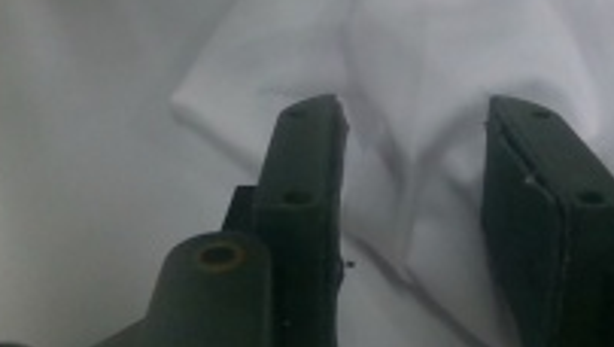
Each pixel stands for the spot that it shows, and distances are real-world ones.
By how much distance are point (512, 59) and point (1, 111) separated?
0.104m

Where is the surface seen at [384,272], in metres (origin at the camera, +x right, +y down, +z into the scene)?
(0.011, 0.014, 0.097)

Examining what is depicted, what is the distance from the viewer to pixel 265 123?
4.52 inches

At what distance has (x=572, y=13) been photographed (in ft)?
0.368

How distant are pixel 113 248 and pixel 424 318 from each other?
6.1 centimetres

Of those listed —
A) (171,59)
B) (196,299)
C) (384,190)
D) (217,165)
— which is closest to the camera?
(196,299)

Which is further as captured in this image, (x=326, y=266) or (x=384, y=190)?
(x=384, y=190)

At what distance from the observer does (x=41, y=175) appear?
13.4 cm

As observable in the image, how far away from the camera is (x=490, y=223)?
0.091 m

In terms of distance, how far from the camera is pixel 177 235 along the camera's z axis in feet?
0.401

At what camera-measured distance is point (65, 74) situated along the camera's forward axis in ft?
0.469

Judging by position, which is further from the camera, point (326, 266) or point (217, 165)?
point (217, 165)

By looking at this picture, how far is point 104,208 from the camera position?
12.9cm

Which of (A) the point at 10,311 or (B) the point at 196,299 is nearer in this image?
(B) the point at 196,299

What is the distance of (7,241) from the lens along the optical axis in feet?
0.425

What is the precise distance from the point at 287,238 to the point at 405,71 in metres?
0.048

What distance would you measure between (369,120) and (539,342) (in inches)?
1.83

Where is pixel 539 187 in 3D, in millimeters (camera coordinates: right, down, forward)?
(28, 2, 77)

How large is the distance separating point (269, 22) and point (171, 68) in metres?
0.026

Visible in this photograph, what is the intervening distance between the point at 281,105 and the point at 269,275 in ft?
0.173

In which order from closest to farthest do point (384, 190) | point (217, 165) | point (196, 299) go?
point (196, 299) → point (384, 190) → point (217, 165)

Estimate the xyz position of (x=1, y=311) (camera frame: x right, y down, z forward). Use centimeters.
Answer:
(-5.4, 2.4, 12.5)

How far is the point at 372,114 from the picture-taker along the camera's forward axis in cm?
10.9
